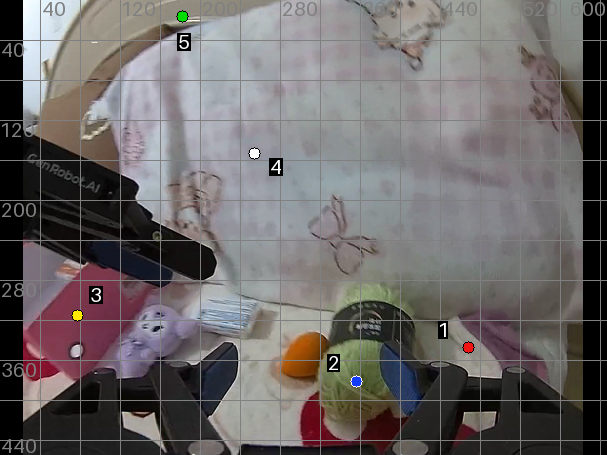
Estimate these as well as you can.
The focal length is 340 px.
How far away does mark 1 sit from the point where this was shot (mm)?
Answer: 278
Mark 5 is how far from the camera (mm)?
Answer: 508
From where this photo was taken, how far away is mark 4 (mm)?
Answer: 379
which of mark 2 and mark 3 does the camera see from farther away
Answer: mark 3
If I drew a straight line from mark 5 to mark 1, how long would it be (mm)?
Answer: 644
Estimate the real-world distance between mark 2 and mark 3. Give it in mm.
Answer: 323
